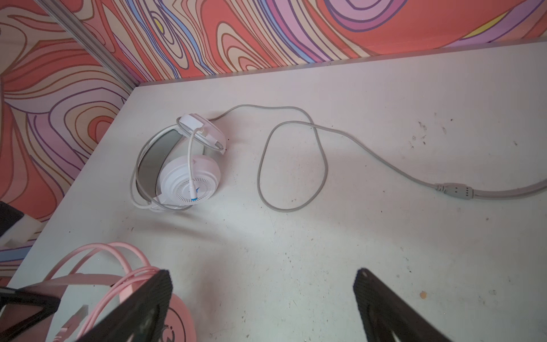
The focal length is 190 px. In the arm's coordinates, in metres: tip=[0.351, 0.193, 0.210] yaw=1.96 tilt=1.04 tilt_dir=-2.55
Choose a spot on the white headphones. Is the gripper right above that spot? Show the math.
White headphones: at (177, 185)
Where the gripper would land: (307, 286)
Gap right in the picture ≈ -0.172 m
Gap up in the picture ≈ 0.128 m
Picture right, in the arm's axes = (cos(yaw), sin(yaw)) = (cos(1.96), sin(1.96)) = (-0.379, 0.925)
Picture up, in the arm's axes = (-sin(yaw), cos(yaw)) = (-0.925, -0.379)
Move = gap right * picture right + gap up * picture up = -0.172 * (-0.379, 0.925) + 0.128 * (-0.925, -0.379) = (-0.053, -0.208) m
Goal = tip + move = (0.351, 0.193) + (-0.053, -0.208) = (0.298, -0.015) m
Distance to move = sqrt((-0.053)^2 + (-0.208)^2) = 0.215 m
Lined up (within 0.02 m)? 0.215 >= 0.02, so no
